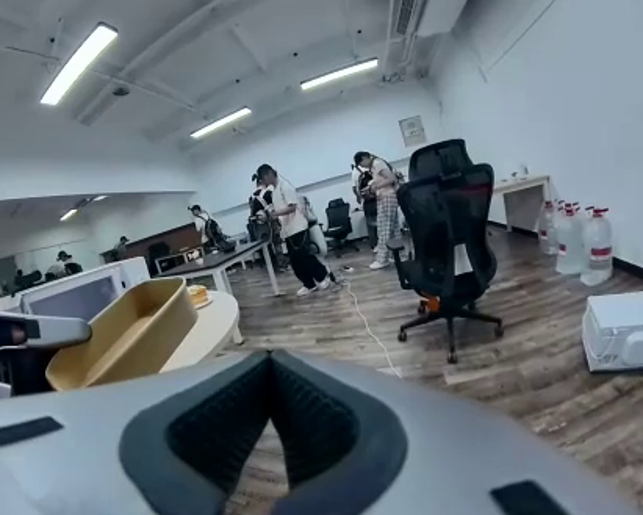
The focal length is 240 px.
### How far away from the viewer does point (473, 335) sit? I need it in cm. Digits only.
139

### What distance separates point (462, 49) from the camera? I need it in cm. Digits only.
258

### Measure how far point (434, 171) and point (371, 136) are from each other. I need it in cm. Digits only.
379

### Pick the farther one: point (434, 171) or point (371, 136).
point (371, 136)

### Point (132, 204) or point (388, 55), which one's closer?
point (388, 55)

